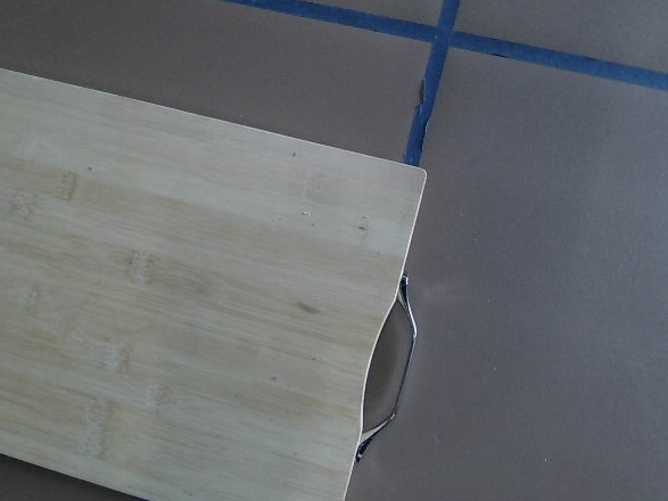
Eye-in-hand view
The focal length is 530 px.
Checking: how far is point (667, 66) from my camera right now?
Roughly 32.6 centimetres from the viewpoint.
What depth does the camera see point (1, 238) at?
Looks like 34.2 centimetres.
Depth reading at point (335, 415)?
Estimated at 32.6 centimetres.
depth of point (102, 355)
It's roughly 33.6 centimetres from the lens.
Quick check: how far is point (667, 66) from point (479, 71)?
roughly 11.4 centimetres
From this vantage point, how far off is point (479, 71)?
The camera is 33.4 centimetres from point (479, 71).
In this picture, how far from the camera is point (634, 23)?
Its depth is about 32.8 centimetres.
